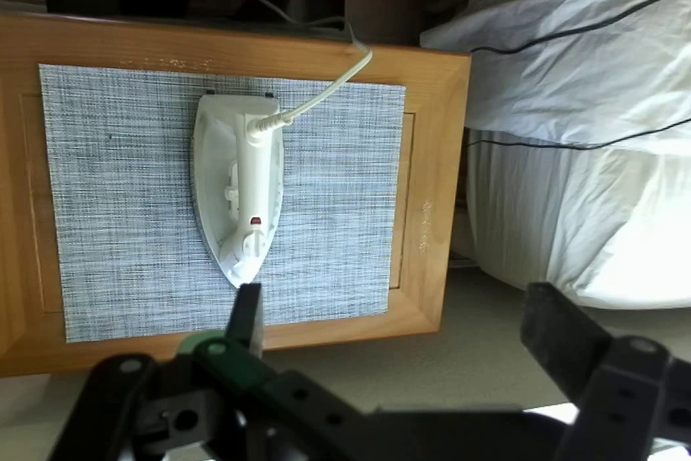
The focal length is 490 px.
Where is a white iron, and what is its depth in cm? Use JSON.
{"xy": [238, 153], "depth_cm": 50.9}
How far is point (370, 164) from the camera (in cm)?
66.6
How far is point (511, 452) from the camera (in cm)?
8.6
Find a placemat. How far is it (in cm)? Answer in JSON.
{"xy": [144, 284], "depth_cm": 62.2}
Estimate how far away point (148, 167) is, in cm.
58.8
